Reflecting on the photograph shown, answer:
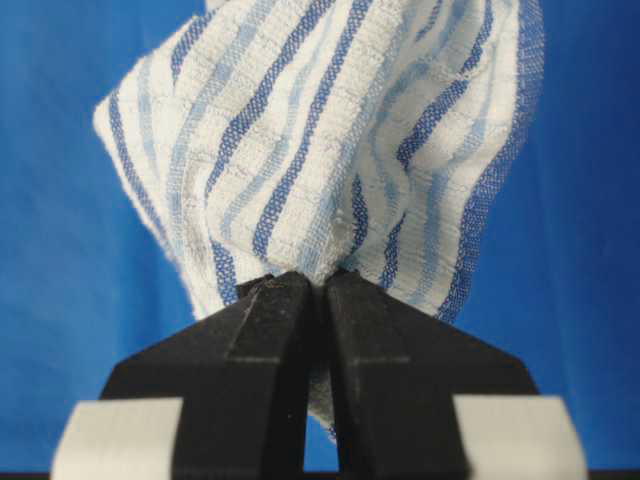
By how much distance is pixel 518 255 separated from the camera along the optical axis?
0.44 metres

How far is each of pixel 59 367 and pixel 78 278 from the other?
0.190ft

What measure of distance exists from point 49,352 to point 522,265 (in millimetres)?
316

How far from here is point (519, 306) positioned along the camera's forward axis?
1.431 ft

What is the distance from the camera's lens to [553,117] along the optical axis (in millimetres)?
459

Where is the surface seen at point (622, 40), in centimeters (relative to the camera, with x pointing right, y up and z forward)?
(22.3, 15.1, 47.0)

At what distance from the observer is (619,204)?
0.45 m

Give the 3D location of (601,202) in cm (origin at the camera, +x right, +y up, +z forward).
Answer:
(19.9, 3.3, 45.0)

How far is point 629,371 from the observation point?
434 millimetres

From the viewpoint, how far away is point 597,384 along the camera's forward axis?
0.43m

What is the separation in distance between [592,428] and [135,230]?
329 millimetres

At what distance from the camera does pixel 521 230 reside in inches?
17.53

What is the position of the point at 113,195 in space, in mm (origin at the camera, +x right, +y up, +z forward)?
(-134, 36, 435)

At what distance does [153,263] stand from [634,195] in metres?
0.33

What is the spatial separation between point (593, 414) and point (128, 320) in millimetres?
311

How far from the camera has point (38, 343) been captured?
0.42 meters

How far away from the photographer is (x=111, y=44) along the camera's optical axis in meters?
0.45

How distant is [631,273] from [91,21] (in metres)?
0.41
